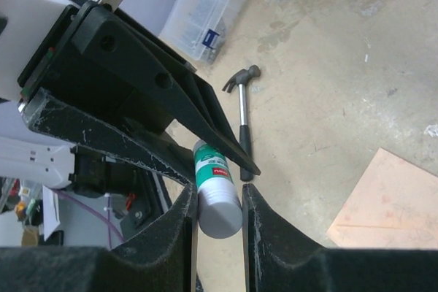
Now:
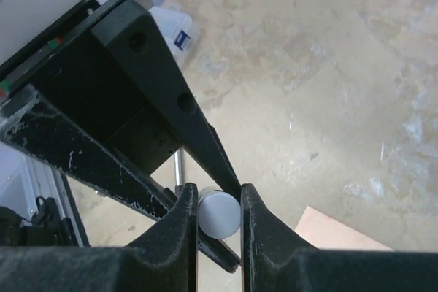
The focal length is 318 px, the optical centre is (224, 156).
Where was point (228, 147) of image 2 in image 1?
[294, 84]
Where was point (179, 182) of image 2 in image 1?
[243, 122]
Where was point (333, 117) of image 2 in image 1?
[421, 44]
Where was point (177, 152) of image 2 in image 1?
[242, 92]
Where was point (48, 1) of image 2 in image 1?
moved
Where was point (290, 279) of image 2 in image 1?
on the gripper
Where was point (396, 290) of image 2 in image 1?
on the gripper
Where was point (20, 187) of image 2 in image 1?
hidden
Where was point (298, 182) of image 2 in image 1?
[372, 121]
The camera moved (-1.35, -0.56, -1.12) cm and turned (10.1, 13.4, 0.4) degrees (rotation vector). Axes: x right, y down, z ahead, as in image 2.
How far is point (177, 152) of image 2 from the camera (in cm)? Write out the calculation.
In image 1: (242, 92)
Lens distortion: small
Without the rotation = (242, 92) rotated by (-10.1, -13.4, -0.4) degrees = (167, 149)
Parallax in x = 167 - 177 = -10 px
Pixels from centre = 167 - 224 = -57 px
Depth = (focal length * move right - pixels from centre * move ahead) / parallax = (318 * (-1.35) - (-57) * (-1.12)) / (-10) = (-429.3 - 63.84) / (-10) = -493.14 / (-10) = 49.3 cm
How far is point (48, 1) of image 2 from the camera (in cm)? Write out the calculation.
In image 1: it moved, so can't triangulate
Estimated depth ≈ 11.6 cm
